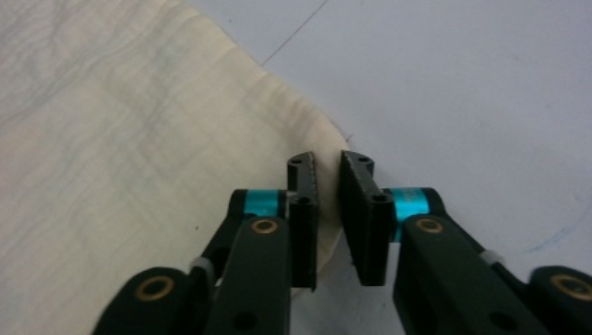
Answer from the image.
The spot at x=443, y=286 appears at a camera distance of 51 mm.
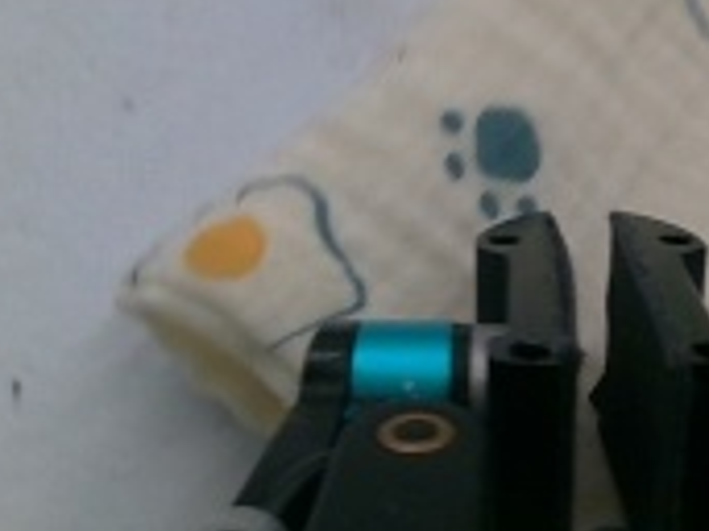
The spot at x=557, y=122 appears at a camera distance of 117 mm.
